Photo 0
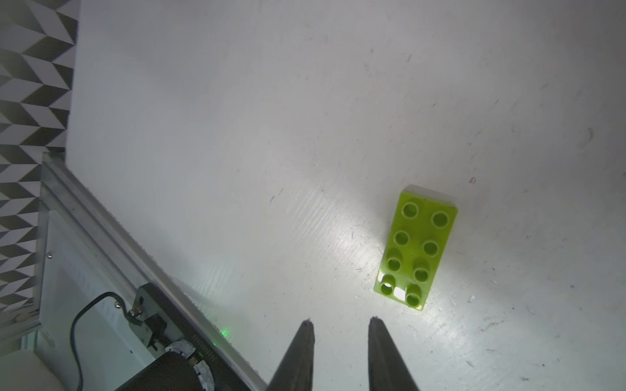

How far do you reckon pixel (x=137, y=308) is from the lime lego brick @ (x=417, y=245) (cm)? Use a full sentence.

Taking depth into account, pixel (x=137, y=308) and the lime lego brick @ (x=417, y=245) are 28.1 cm apart.

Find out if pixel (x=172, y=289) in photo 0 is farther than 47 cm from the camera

no

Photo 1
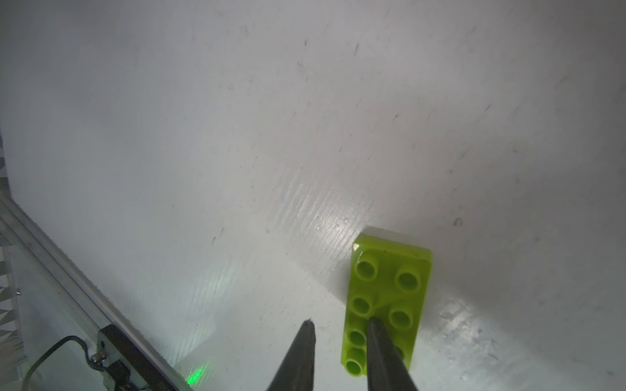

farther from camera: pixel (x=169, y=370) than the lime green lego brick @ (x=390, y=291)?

yes

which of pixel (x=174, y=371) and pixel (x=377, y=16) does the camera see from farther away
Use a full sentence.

Measured from the camera, the farther of pixel (x=174, y=371) and pixel (x=377, y=16) is pixel (x=174, y=371).

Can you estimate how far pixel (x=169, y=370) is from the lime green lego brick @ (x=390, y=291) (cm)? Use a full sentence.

Going straight from the lime green lego brick @ (x=390, y=291) to pixel (x=169, y=370) covers 22.3 cm.

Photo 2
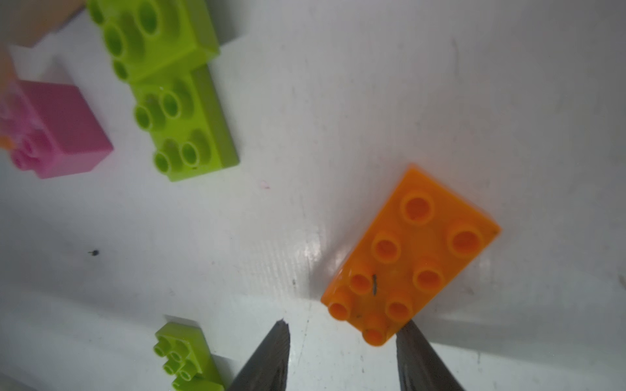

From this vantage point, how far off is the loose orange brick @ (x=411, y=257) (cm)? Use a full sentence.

The estimated depth of the loose orange brick @ (x=411, y=257) from the camera is 7.2 cm.

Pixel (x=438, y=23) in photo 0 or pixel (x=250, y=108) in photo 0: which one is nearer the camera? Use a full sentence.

Of pixel (x=438, y=23) in photo 0 and pixel (x=250, y=108) in photo 0, the shallower in depth is pixel (x=438, y=23) in photo 0.

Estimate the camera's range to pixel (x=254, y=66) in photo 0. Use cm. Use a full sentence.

The distance between the lens and pixel (x=254, y=66) in photo 0 is 15.3 cm.

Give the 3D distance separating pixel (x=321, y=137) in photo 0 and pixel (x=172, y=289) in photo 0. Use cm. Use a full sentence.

The straight-line distance between pixel (x=321, y=137) in photo 0 and pixel (x=172, y=289) in photo 0 is 21.3 cm.

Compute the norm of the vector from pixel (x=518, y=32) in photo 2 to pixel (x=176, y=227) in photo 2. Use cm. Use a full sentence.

Pixel (x=518, y=32) in photo 2 and pixel (x=176, y=227) in photo 2 are 15.1 cm apart.

